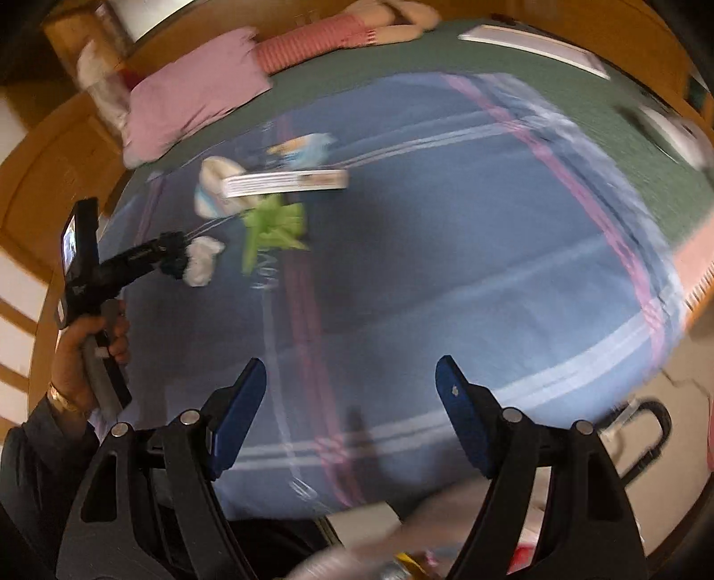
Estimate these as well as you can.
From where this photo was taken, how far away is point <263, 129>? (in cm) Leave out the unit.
45.9
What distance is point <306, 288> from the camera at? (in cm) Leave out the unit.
25.6
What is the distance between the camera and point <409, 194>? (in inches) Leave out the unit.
10.9
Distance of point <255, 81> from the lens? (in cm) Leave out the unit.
60.2
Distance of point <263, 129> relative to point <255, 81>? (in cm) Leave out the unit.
34.7
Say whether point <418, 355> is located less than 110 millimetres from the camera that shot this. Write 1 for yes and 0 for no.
0
